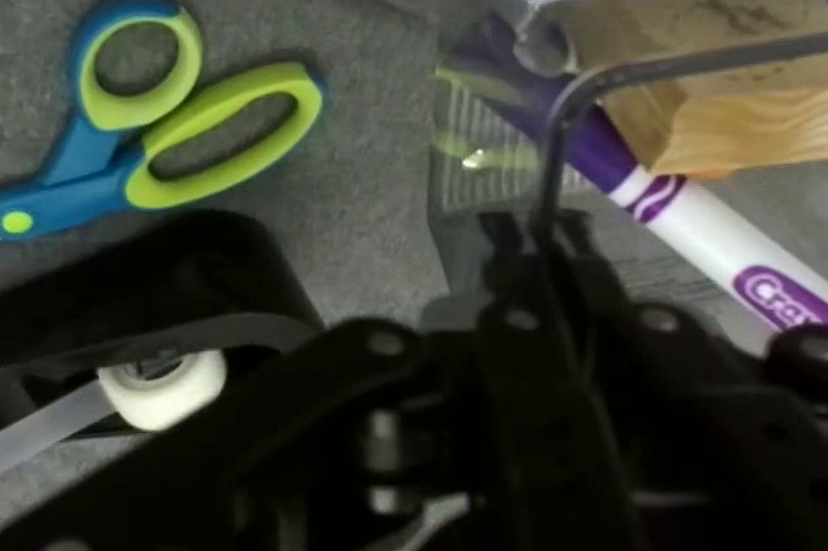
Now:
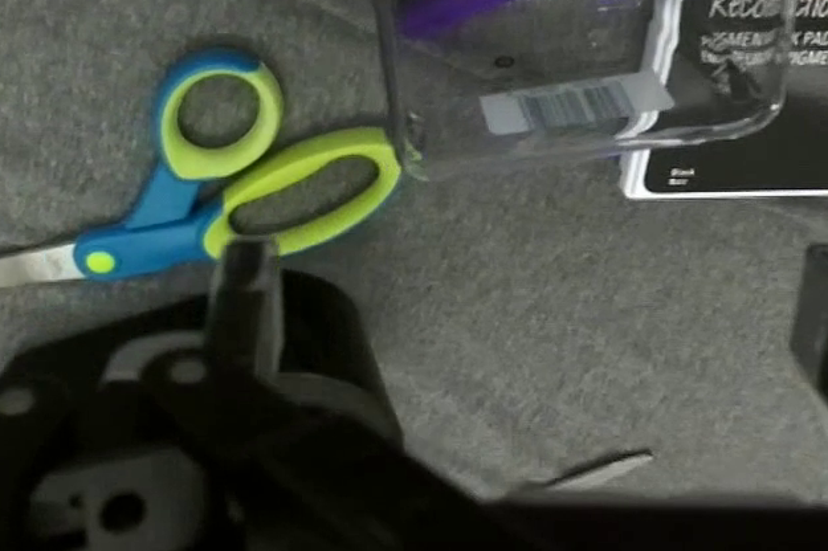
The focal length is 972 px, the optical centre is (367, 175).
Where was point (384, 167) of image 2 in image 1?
[304, 101]
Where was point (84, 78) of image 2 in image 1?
out of view
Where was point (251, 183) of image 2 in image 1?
[173, 128]
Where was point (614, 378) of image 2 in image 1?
hidden
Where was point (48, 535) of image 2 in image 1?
on the gripper
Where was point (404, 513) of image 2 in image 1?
on the gripper
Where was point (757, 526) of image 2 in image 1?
on the gripper
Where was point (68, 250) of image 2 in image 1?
out of view
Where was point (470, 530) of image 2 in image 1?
on the gripper
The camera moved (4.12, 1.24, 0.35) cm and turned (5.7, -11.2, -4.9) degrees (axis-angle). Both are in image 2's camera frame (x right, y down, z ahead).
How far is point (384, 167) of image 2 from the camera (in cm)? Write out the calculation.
Same point in image 1: (304, 101)
Lens distortion: small
Corrected for the turn = (304, 101) rotated by (-5.7, 11.2, 4.9) degrees = (497, 201)
Shift in x = 497 - 384 = 113 px
Pixels from centre = 497 - 367 = 130 px
Depth = (focal length * move right - pixels from centre * move ahead) / shift = (972 * 4.12 - 130 * 0.35) / 113 = (4004.64 - 45.5) / 113 = 3959.14 / 113 = 35.0 cm
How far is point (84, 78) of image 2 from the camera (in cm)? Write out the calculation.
Same point in image 1: out of view, so can't triangulate
Estimated depth: about 32.7 cm
